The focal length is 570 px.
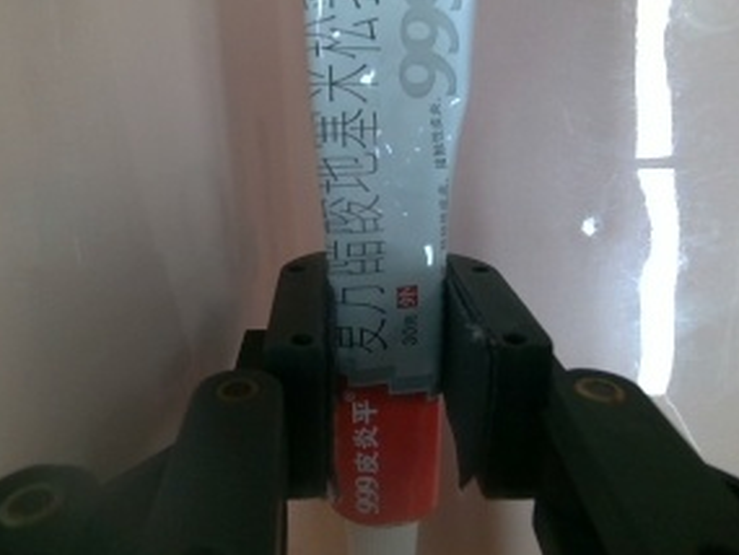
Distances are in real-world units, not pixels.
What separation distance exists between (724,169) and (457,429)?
0.335 feet

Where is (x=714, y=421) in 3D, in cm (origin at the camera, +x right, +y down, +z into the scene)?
(9.0, 3.8, 15.4)

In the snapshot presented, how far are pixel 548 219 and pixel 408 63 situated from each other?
8.5 centimetres

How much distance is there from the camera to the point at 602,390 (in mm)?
73

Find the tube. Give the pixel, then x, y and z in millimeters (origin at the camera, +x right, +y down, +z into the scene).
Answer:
[390, 216], at (3, -9, 87)

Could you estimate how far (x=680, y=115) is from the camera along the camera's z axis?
0.466 ft

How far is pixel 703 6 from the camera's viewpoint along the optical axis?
13.7 cm

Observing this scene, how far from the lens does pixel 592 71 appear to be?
0.144 metres

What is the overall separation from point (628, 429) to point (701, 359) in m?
0.103

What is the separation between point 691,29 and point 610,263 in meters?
0.059

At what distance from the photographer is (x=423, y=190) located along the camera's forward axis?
8.6 cm

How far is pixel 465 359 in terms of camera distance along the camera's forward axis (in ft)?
0.283

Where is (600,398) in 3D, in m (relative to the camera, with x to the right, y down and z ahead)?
(0.028, 0.015, 0.071)

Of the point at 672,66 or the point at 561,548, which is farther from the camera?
the point at 672,66

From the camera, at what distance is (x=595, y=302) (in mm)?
154

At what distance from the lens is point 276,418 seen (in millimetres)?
66

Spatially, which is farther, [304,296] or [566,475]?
[304,296]
